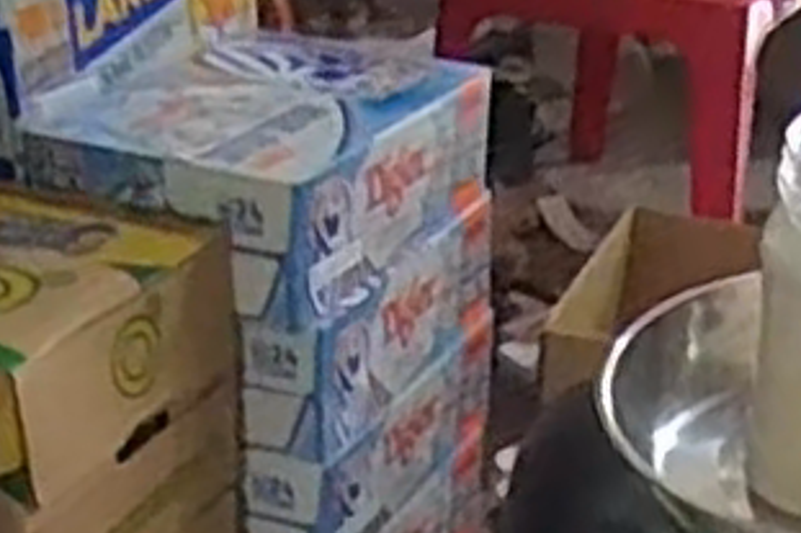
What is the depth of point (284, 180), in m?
1.349
